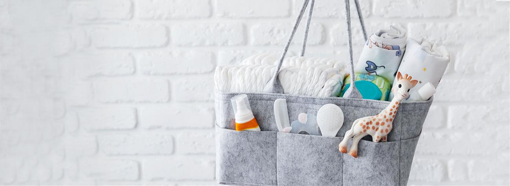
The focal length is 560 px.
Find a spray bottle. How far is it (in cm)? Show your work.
Location: (244, 114)
Edge pixels: (236, 95), (250, 131)
Apparent size = sqrt((250 - 236)^2 + (131 - 95)^2) = 39 px
Physical size ≈ 7.1 cm
Depth = focal length * physical size / apparent size = 560 * 7.1 / 39 = 101.9 cm
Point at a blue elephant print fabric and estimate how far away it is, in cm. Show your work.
Location: (383, 53)
Edge pixels: (367, 73), (402, 28)
Apparent size = sqrt((402 - 367)^2 + (73 - 28)^2) = 57 px
Physical size ≈ 10.8 cm
Depth = focal length * physical size / apparent size = 560 * 10.8 / 57 = 106.1 cm
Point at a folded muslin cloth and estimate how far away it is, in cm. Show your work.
Location: (424, 63)
Edge pixels: (389, 95), (444, 46)
Apparent size = sqrt((444 - 389)^2 + (95 - 46)^2) = 74 px
Physical size ≈ 13.2 cm
Depth = focal length * physical size / apparent size = 560 * 13.2 / 74 = 99.9 cm
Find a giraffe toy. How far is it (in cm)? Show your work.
Location: (380, 119)
Edge pixels: (346, 152), (414, 80)
Apparent size = sqrt((414 - 346)^2 + (152 - 80)^2) = 99 px
Physical size ≈ 17.8 cm
Depth = focal length * physical size / apparent size = 560 * 17.8 / 99 = 100.7 cm
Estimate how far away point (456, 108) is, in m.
1.423
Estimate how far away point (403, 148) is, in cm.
104.6
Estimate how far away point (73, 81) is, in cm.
152.4
